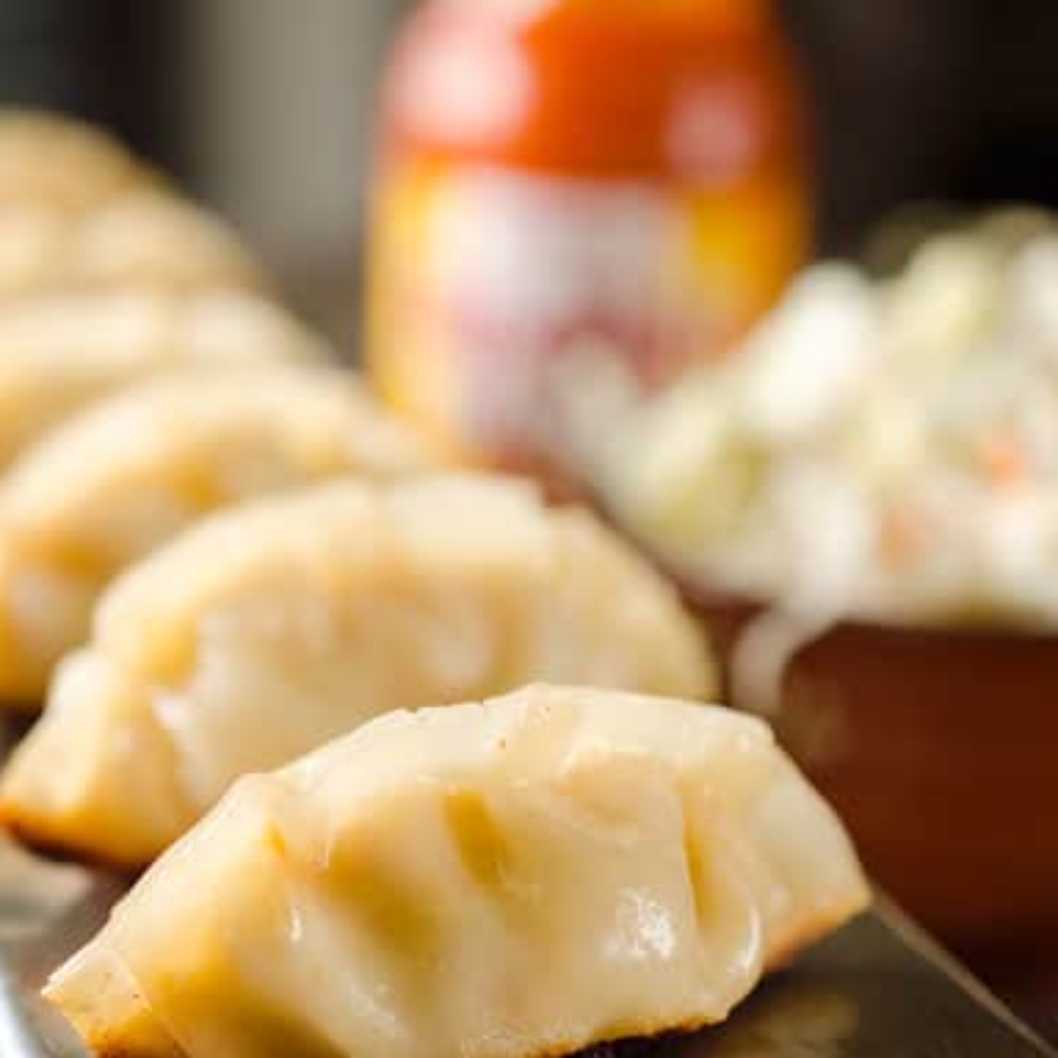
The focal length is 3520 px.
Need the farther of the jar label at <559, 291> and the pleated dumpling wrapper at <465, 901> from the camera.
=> jar label
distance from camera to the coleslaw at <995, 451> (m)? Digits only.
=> 0.520
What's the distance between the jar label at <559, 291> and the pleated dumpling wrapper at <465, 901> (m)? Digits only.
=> 0.290
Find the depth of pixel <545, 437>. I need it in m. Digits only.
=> 0.588
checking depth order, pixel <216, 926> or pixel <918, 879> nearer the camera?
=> pixel <216, 926>
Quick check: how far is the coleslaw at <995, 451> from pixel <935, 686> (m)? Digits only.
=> 0.088
